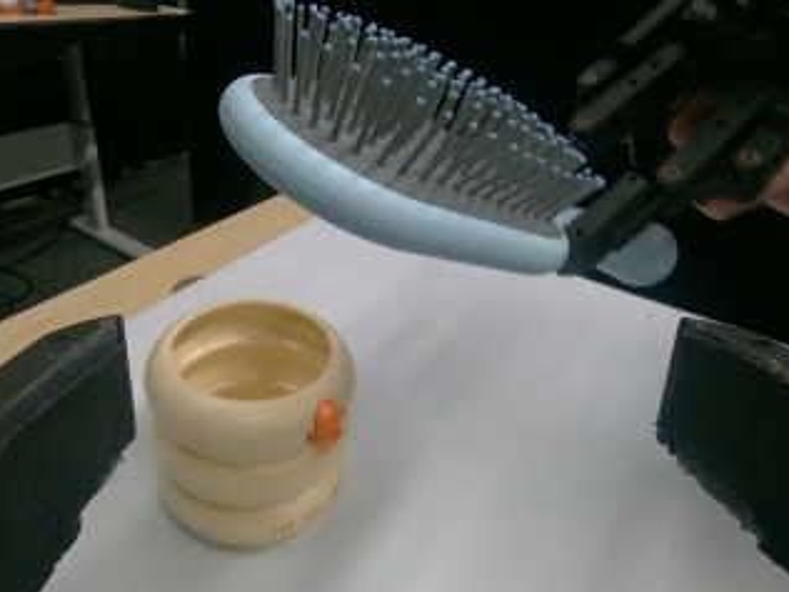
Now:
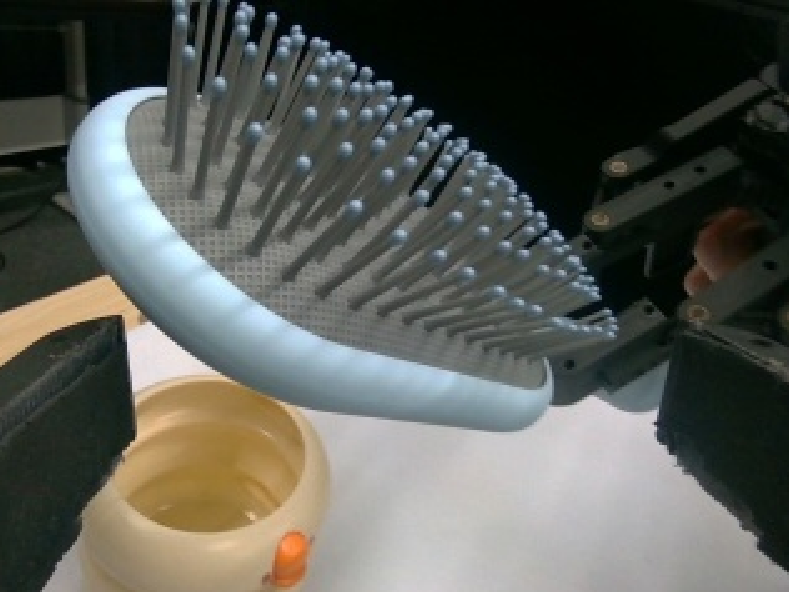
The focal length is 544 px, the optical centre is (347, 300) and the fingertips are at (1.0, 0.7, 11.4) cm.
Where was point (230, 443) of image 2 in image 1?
[268, 359]
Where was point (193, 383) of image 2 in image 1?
[233, 306]
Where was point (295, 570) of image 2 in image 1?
[332, 431]
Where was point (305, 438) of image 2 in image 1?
[330, 338]
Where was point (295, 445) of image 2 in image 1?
[322, 351]
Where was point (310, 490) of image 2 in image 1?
[339, 372]
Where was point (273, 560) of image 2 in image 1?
[313, 422]
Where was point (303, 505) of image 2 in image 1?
[334, 382]
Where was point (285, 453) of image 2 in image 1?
[314, 359]
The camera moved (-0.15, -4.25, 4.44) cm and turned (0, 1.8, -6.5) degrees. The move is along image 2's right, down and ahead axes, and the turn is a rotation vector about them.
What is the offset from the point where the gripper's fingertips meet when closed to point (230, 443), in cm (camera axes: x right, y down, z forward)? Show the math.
Same point in image 1: (268, 359)
Lens distortion: small
Corrected for the turn = (268, 359) rotated by (0, -1.8, 6.5) degrees = (244, 349)
Disparity in y = 349 - 443 = -94 px
Pixels from centre = 349 - 300 = 49 px
Depth = (focal length * move down - pixels from centre * move ahead) / disparity = (544 * (-4.25) - 49 * 4.44) / (-94) = (-2312 - 217.56) / (-94) = -2529.56 / (-94) = 26.9 cm
Right of the camera = (x - centre x) * depth / focal length = (230 - 347) * 26.9 / 544 = -5.8 cm
Down from the camera = (y - centre y) * depth / focal length = (443 - 300) * 26.9 / 544 = 7.1 cm
Offset = (right, down, depth) - fingertips = (-5.8, 7.1, 26.9) - (1.0, 0.7, 11.4) = (-6.8, 6.4, 15.5) cm
Would closing now pinch that exact spot? no
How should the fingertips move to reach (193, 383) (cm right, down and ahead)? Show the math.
Same point in image 1: (233, 306)
Lens distortion: small
Corrected for the turn = (233, 306) rotated by (0, -1.8, 6.5) degrees = (215, 292)
Disparity in y = 292 - 383 = -91 px
Pixels from centre = 292 - 300 = -8 px
Depth = (focal length * move down - pixels from centre * move ahead) / disparity = (544 * (-4.25) - (-8) * 4.44) / (-91) = (-2312 - (-35.52)) / (-91) = -2276.48 / (-91) = 25.0 cm
Right of the camera = (x - centre x) * depth / focal length = (193 - 347) * 25.0 / 544 = -7.1 cm
Down from the camera = (y - centre y) * depth / focal length = (383 - 300) * 25.0 / 544 = 3.8 cm
Offset = (right, down, depth) - fingertips = (-7.1, 3.8, 25.0) - (1.0, 0.7, 11.4) = (-8.1, 3.1, 13.6) cm
Would closing now pinch that exact spot? no
